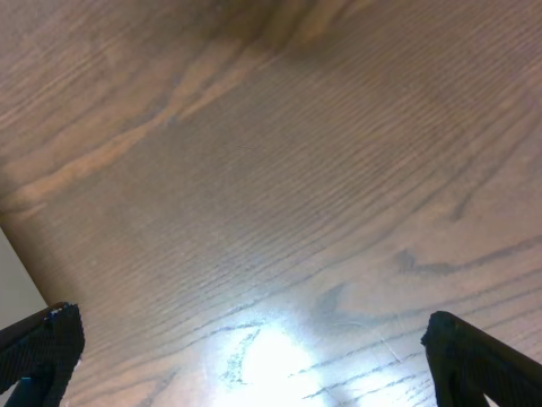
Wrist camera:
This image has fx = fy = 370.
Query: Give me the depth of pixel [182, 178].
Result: 30.3 cm
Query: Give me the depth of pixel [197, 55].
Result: 29.6 cm
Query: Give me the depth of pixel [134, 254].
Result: 30.9 cm
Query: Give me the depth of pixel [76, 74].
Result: 30.2 cm
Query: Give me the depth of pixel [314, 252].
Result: 30.0 cm
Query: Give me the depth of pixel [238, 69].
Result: 29.5 cm
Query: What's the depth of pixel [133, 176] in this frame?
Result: 30.5 cm
